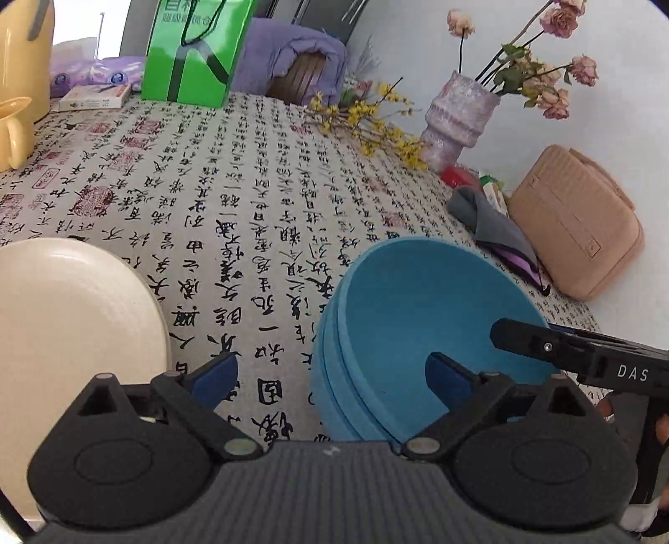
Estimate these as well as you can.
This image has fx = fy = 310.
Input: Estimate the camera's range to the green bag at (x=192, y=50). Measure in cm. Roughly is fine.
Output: 39 centimetres
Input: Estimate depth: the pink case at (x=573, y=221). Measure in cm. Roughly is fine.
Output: 47 centimetres
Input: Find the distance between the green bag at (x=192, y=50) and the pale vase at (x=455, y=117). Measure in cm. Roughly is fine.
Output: 53 centimetres
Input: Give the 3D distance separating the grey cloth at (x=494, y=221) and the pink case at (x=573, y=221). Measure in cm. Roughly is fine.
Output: 21 centimetres
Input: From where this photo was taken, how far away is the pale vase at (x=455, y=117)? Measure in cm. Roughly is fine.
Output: 55 centimetres
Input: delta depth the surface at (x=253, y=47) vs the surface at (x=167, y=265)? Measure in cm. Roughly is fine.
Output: 64 centimetres
